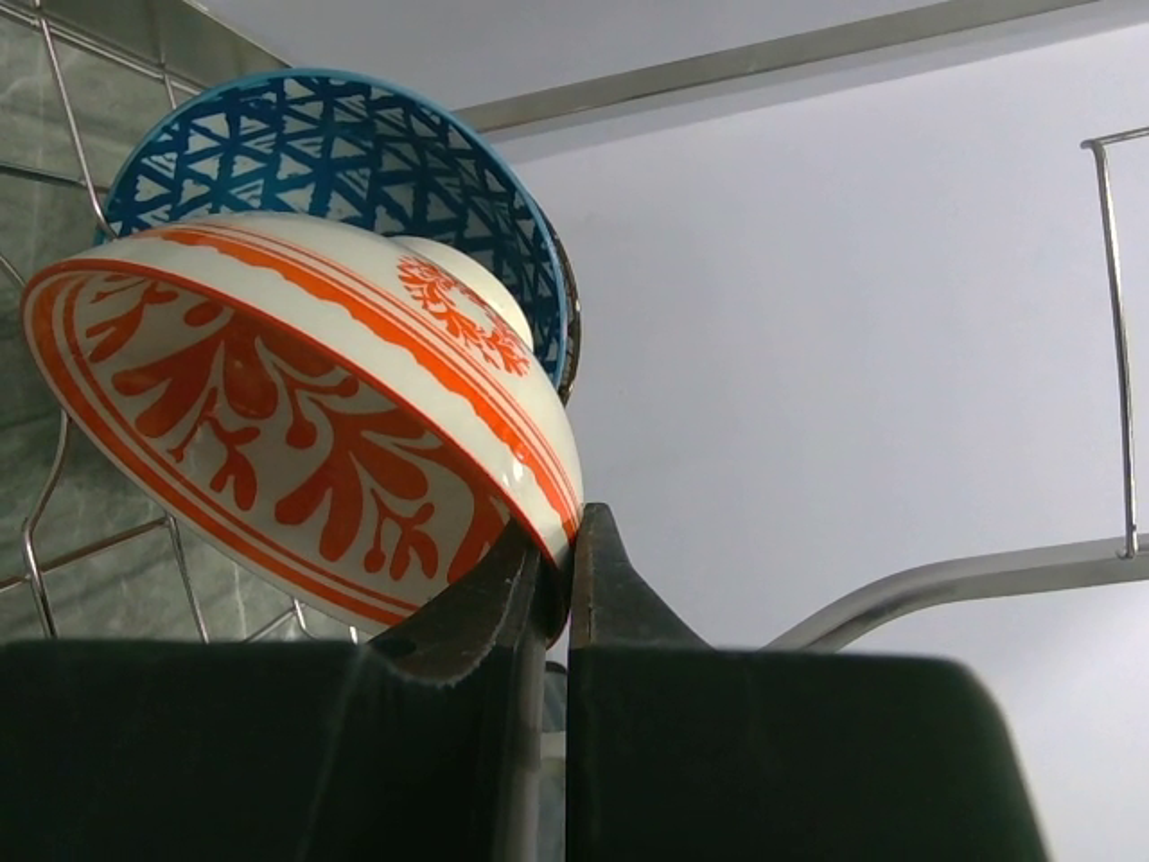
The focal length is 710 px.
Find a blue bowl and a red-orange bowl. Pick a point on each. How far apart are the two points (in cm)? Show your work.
Blue bowl: pixel (359, 153), depth ≈ 19.8 cm
Red-orange bowl: pixel (306, 413), depth ≈ 17.0 cm
Gap in the image plane ≈ 7.4 cm
Depth gap = 19.8 - 17.0 = 2.8 cm
Distance = √(gap in the image plane² + depth gap²) = √(7.4² + 2.8²) = 7.9 cm
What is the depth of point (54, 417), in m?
0.20
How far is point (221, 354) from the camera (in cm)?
16.1
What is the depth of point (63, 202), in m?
0.21
